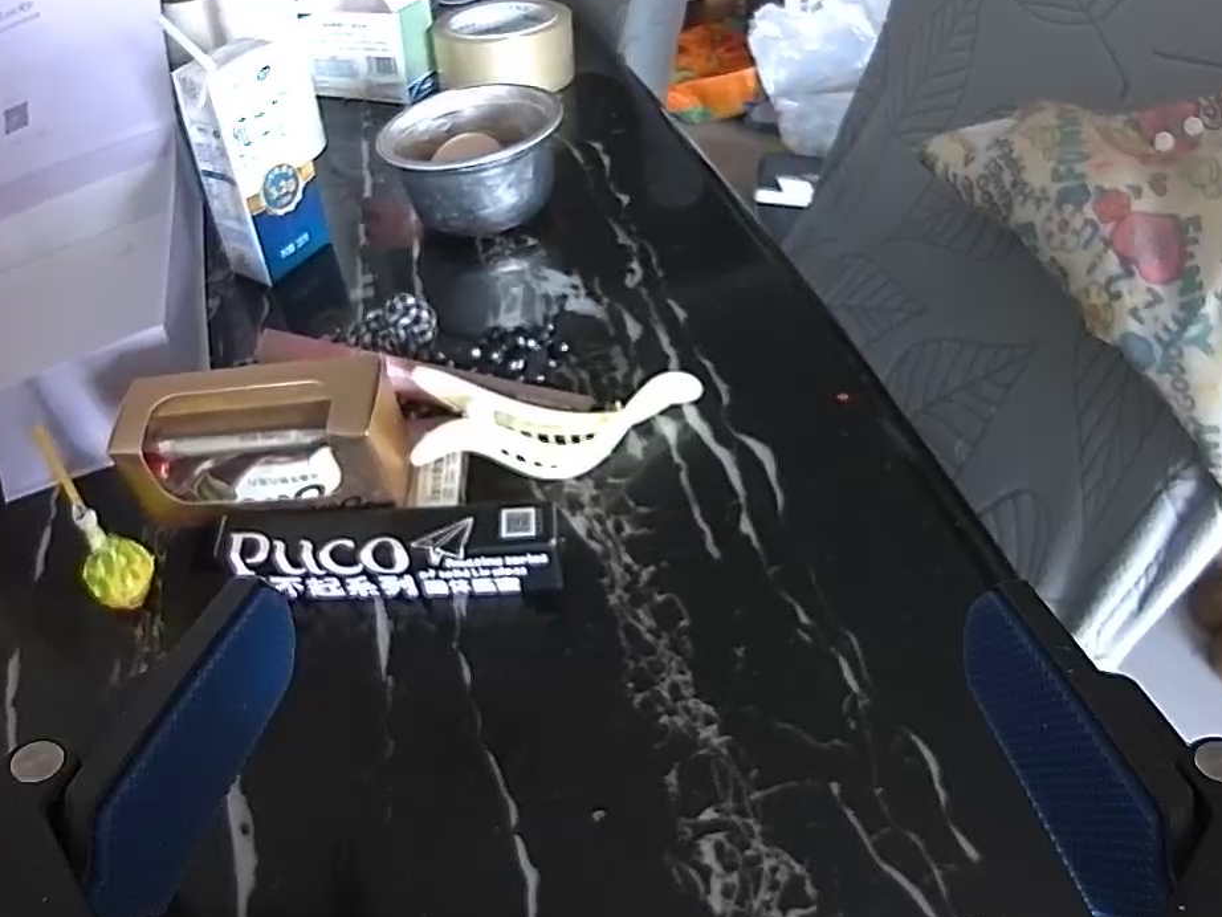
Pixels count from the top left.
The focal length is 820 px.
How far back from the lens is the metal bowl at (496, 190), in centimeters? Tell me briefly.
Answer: The metal bowl at (496, 190) sits 39.5 cm from the camera.
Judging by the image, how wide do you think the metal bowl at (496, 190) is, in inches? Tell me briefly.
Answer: The breadth of the metal bowl at (496, 190) is about 3.4 in.
